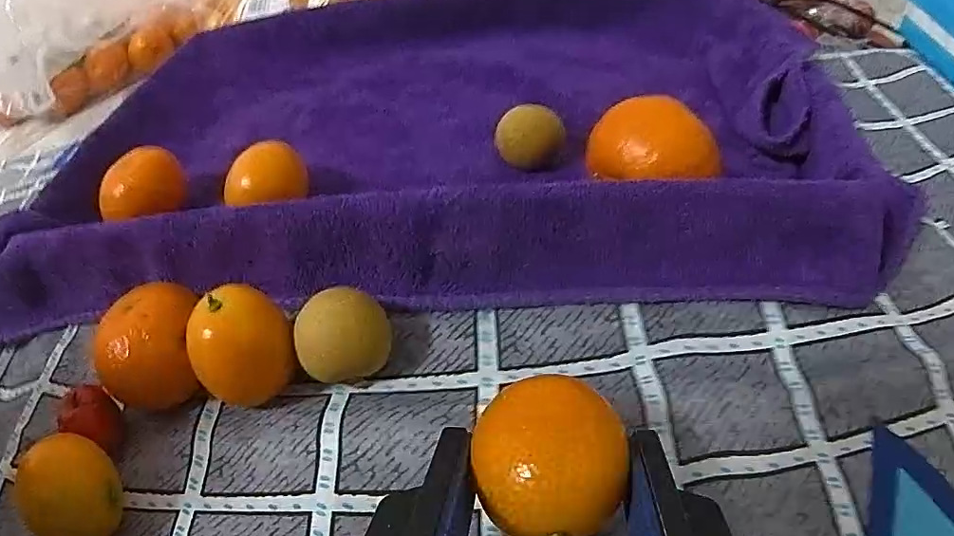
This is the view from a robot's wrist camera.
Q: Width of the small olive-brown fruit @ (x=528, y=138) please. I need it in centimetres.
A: ~2.5 cm
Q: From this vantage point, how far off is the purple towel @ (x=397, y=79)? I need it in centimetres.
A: ~28.2 cm
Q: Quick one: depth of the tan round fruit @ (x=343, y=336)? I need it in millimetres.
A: ~146 mm
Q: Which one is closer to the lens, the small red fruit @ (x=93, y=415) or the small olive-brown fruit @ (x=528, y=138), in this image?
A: The small red fruit
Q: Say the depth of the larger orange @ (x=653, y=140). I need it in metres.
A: ~0.168 m
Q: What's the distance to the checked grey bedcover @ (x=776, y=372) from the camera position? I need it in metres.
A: ~0.154 m
